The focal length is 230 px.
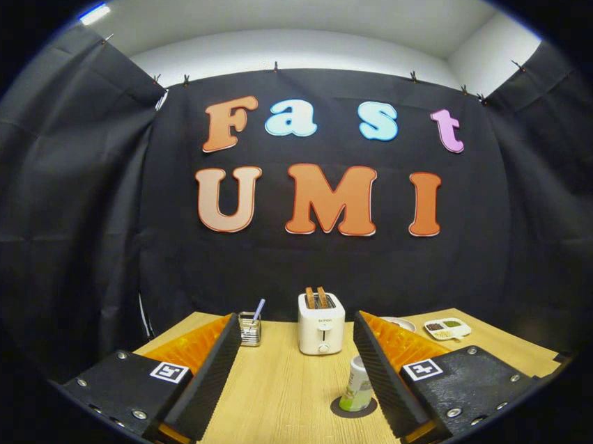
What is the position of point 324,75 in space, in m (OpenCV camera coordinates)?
(0.143, -0.881, 0.956)

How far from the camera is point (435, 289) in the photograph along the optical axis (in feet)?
2.631

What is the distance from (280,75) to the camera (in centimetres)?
96.8

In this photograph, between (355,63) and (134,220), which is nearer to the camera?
(134,220)

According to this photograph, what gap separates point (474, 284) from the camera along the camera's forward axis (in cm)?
79.6

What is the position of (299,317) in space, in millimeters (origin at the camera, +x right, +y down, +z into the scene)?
(7, 288, 551)

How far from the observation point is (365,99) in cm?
91.6

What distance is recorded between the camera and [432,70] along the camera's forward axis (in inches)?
47.30

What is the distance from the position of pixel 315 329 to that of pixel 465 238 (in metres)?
0.811

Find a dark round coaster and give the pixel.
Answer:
[349,410]

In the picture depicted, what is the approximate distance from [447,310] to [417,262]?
0.932 feet

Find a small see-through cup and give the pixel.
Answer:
(249, 329)

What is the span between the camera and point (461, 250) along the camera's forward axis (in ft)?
2.676

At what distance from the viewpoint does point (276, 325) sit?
68.1cm

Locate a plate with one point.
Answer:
(400, 323)

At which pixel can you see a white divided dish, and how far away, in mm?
[447, 328], 534 mm

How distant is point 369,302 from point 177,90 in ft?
5.163

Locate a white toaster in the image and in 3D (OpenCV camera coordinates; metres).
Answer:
(321, 325), at (0.059, 0.284, 0.493)

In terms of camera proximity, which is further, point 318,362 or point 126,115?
point 126,115

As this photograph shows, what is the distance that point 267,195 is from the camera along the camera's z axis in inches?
33.52

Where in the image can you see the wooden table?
(278, 393)

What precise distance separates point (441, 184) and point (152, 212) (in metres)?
1.265

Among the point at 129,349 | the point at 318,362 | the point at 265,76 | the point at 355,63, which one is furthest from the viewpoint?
the point at 355,63
